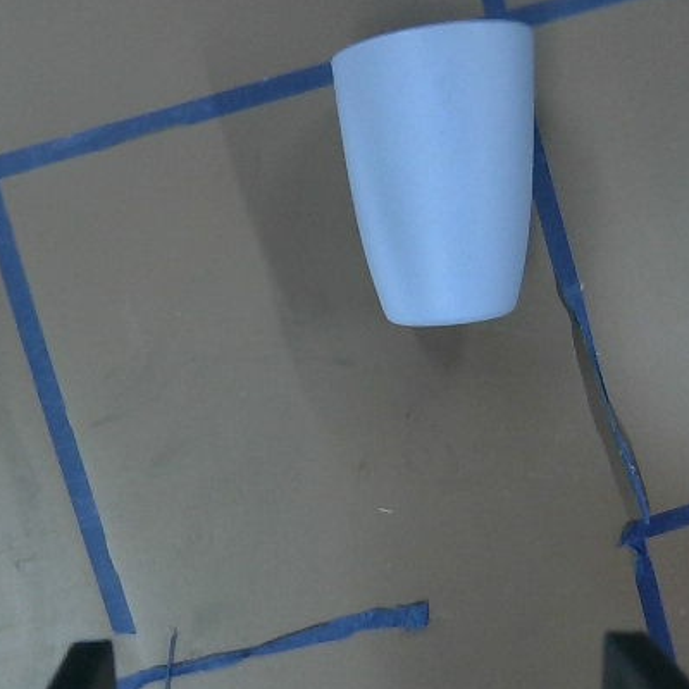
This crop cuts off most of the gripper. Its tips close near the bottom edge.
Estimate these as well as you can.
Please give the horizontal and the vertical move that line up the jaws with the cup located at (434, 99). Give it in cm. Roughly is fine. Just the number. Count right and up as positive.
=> (+4, +14)
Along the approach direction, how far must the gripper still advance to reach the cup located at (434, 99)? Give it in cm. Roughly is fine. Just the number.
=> 14
